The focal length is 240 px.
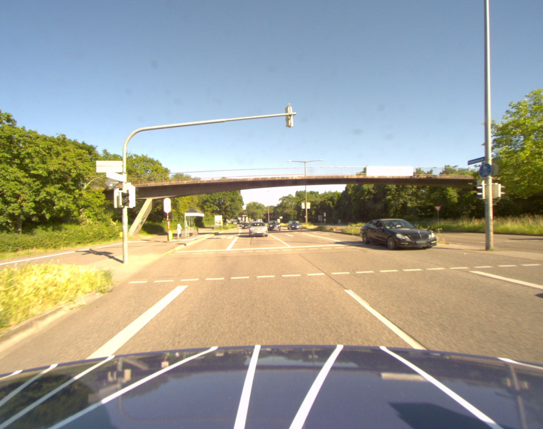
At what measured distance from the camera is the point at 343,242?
16.7 m

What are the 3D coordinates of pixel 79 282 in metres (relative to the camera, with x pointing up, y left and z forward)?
(-1.59, 4.47, 5.36)

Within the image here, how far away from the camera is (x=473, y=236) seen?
719 inches

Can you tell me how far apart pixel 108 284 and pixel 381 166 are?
2684cm

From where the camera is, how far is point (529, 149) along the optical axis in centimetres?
1800

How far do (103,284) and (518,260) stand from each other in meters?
13.3

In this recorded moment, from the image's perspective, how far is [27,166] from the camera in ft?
44.7

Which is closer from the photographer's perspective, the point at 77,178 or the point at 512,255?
the point at 512,255

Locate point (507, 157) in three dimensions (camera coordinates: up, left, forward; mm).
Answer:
(4168, -17294, 19178)

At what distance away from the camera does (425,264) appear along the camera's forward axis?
8.55 m

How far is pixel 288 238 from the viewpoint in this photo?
846 inches

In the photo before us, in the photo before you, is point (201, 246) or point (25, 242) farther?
point (201, 246)

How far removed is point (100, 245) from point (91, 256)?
610 cm

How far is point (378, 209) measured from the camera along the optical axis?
5427cm

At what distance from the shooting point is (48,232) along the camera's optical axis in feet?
46.3

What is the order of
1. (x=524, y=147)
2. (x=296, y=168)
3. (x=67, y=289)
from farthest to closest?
(x=296, y=168) > (x=524, y=147) > (x=67, y=289)

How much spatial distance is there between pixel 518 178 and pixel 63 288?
30228mm

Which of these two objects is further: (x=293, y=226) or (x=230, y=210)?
(x=230, y=210)

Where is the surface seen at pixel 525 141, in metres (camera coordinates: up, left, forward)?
(5.36, -18.80, 19.43)

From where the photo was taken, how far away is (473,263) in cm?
845

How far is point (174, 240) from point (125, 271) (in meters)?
14.3

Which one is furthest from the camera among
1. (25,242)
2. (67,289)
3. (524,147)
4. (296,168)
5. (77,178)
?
(296,168)

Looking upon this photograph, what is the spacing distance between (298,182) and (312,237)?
22.5 ft
